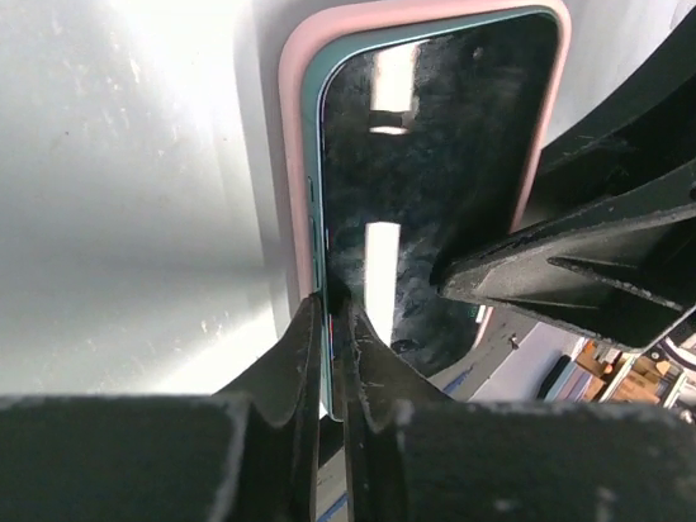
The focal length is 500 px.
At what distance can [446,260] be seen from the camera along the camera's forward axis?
0.166m

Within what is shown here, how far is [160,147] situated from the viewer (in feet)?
0.330

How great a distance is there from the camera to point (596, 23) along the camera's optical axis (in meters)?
0.237

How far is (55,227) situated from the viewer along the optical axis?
0.093 m

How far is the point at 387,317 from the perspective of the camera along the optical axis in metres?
0.168

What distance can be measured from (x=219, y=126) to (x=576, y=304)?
143mm

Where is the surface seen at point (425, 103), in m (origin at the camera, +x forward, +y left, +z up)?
(0.122, -0.019, 0.039)

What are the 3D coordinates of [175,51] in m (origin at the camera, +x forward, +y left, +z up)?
(0.093, 0.033, 0.040)

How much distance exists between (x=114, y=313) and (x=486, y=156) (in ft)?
0.352

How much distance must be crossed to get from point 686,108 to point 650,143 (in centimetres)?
1.4

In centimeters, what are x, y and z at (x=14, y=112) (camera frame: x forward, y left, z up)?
(7.8, 5.4, 2.4)

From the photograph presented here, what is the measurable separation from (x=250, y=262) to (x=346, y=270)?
2.8cm

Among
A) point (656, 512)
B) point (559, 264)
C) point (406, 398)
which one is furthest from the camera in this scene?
point (559, 264)

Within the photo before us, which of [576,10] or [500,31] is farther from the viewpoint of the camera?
[576,10]

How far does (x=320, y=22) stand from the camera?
10.4 cm

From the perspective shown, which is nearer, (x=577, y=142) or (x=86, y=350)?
(x=86, y=350)

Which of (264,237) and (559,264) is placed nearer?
(264,237)

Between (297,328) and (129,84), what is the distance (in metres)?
0.062

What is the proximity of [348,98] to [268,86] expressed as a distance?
0.019 m

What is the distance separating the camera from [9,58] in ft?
0.243

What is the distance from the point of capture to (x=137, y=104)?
0.092 metres

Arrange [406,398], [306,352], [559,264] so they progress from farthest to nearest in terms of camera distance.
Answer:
[559,264] > [306,352] > [406,398]

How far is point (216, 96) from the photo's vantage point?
4.11 inches
